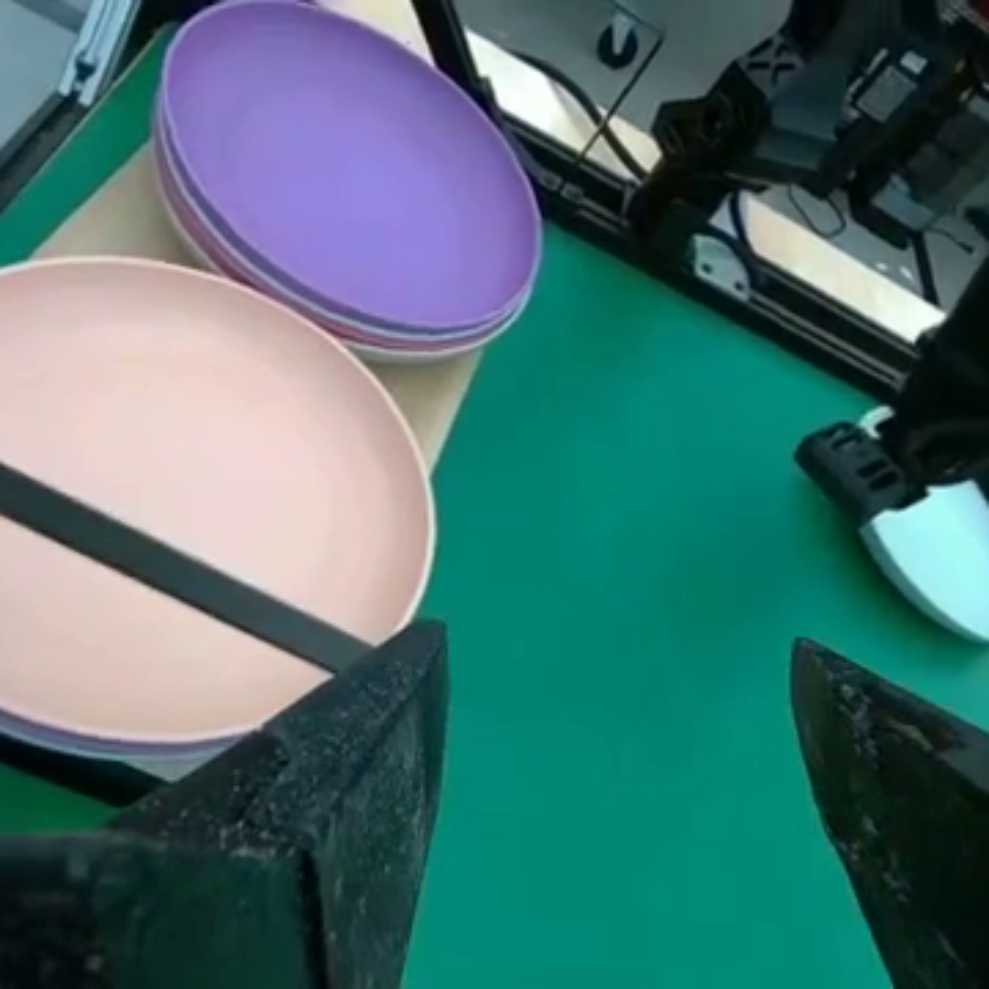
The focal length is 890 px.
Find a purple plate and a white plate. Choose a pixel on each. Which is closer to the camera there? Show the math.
Purple plate: pixel (342, 155), depth ~ 43.6 cm
White plate: pixel (971, 572), depth ~ 64.0 cm
Depths: 43.6 < 64.0
Closer: purple plate
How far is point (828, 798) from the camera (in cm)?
9.3
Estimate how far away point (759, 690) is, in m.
0.50
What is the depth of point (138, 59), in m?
0.51
